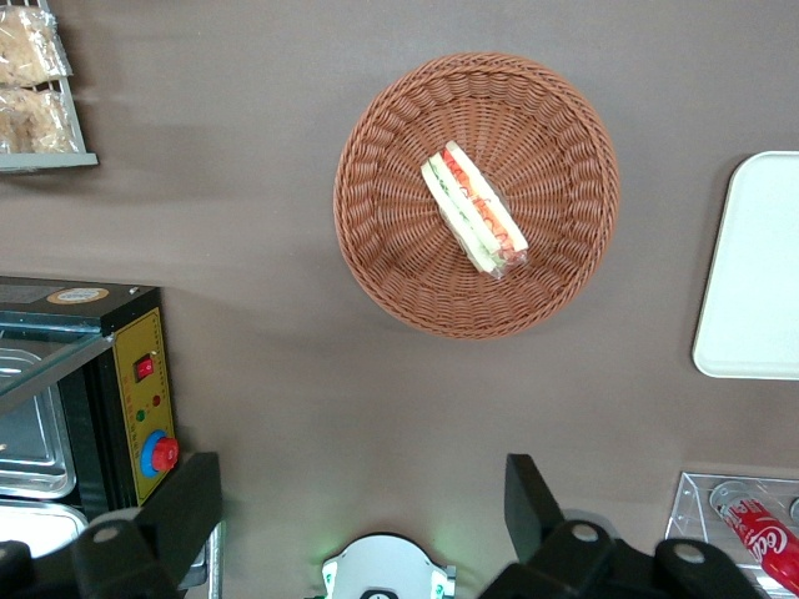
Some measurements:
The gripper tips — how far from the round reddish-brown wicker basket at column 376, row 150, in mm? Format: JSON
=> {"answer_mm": 417}
